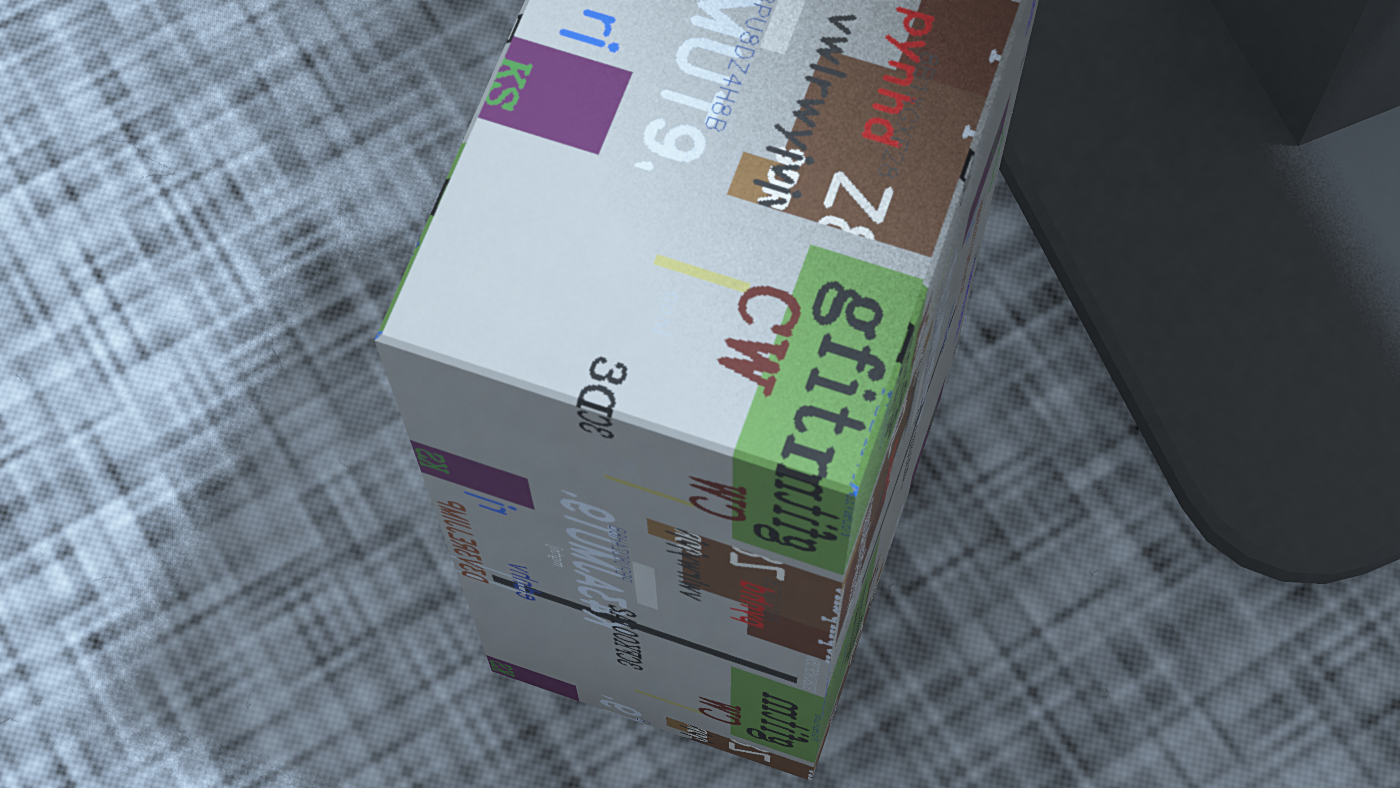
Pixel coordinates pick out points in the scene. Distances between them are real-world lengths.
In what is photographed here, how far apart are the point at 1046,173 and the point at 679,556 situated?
16.6 centimetres

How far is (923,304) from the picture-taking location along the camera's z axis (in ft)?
0.942

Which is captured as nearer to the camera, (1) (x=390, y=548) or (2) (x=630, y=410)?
(2) (x=630, y=410)

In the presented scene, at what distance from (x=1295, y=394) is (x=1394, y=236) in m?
0.041

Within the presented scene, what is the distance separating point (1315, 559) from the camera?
16.66 inches

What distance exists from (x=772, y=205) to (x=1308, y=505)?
0.179 meters

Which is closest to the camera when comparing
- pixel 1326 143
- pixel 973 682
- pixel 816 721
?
pixel 816 721

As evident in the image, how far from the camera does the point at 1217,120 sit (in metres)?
0.459

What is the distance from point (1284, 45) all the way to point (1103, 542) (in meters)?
0.104

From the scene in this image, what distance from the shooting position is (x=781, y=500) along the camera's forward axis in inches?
11.24

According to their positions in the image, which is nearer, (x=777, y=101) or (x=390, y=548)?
(x=777, y=101)

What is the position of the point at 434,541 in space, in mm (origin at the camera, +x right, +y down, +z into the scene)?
(-51, 28, 437)

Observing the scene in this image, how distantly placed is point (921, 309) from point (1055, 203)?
0.173 meters

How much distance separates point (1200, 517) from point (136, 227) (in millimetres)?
219

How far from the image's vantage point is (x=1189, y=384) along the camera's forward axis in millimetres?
437

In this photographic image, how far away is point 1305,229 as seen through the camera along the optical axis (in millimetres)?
449

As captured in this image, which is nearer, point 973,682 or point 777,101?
point 777,101

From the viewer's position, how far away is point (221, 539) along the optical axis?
0.438m

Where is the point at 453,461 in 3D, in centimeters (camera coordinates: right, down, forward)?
(-3.4, 0.9, 31.8)

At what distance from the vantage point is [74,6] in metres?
0.483

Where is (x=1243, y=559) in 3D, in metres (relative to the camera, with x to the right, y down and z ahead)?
(0.102, 0.031, 0.428)

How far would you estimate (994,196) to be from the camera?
464 millimetres

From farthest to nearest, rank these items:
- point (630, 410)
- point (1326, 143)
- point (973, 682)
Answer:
point (1326, 143), point (973, 682), point (630, 410)
